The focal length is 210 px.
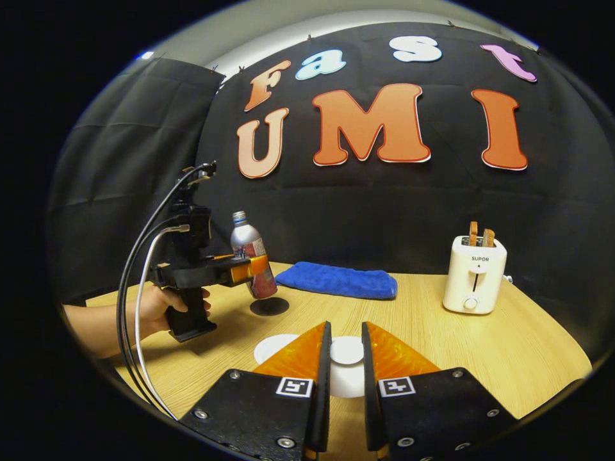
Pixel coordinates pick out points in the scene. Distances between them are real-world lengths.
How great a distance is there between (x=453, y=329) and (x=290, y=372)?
409 mm

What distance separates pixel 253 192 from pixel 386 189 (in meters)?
0.61

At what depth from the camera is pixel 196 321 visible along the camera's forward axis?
0.28 meters

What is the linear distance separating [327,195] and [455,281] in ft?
1.78

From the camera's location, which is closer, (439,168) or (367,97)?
(439,168)

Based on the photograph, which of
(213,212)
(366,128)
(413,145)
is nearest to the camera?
(413,145)

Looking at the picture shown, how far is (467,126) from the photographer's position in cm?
42.0

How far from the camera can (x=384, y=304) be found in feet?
1.58

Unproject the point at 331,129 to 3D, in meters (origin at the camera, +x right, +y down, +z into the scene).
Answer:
(0.074, -0.433, 0.684)

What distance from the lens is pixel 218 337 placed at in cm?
36.3

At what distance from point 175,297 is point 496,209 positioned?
2.735 ft

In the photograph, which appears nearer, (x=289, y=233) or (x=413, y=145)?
(x=413, y=145)

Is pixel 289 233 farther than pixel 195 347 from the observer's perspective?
Yes

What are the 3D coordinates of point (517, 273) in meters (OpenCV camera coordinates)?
(0.713, 0.170, 0.409)

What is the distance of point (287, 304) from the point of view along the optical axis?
52.8cm

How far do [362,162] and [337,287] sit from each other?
0.48m

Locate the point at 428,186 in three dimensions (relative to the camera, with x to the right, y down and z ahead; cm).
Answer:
(37.5, -16.5, 55.4)

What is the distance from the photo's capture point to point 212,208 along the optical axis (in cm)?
117.2

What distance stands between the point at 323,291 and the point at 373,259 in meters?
0.24

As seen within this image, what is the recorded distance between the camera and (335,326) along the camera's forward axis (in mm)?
403

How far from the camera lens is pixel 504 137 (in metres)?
0.35

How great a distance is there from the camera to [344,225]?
0.74 metres

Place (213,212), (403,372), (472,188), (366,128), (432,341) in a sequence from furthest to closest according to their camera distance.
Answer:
1. (213,212)
2. (366,128)
3. (472,188)
4. (432,341)
5. (403,372)
